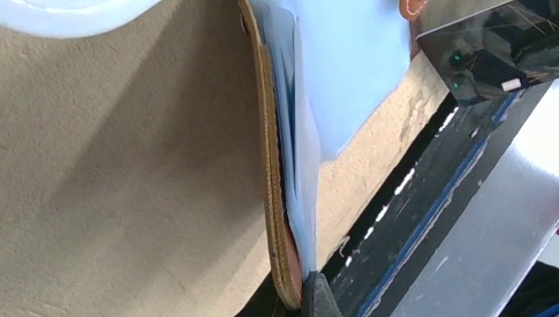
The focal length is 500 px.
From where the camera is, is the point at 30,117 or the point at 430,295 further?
the point at 430,295

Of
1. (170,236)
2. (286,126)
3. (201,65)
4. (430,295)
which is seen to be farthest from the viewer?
(430,295)

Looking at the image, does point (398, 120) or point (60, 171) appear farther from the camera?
point (398, 120)

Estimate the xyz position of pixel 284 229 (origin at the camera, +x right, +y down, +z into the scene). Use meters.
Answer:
(0.001, 0.015, 0.105)

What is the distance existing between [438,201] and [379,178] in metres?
0.083

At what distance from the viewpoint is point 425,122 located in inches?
10.94

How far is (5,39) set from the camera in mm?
117

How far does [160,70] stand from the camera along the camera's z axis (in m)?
0.147

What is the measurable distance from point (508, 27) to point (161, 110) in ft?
0.495

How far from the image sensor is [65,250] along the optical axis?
0.152m

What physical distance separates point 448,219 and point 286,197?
0.283 metres

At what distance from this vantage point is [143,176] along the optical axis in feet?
0.522

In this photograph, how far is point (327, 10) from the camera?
6.21 inches

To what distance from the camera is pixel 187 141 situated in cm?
16.5

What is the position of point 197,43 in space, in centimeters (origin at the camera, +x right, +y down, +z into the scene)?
(-2.4, -3.3, 15.1)

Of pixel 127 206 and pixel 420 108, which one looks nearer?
pixel 127 206

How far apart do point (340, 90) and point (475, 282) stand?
1.354ft

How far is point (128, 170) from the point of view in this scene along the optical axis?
0.507 ft

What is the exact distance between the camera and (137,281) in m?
0.178

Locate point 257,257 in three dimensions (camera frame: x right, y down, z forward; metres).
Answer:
(-0.010, 0.045, 0.223)

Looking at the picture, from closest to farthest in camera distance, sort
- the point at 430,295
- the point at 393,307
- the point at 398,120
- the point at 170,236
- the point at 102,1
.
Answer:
the point at 102,1, the point at 170,236, the point at 398,120, the point at 393,307, the point at 430,295

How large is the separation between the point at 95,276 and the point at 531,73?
20.2 cm

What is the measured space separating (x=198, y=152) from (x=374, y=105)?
0.082 metres
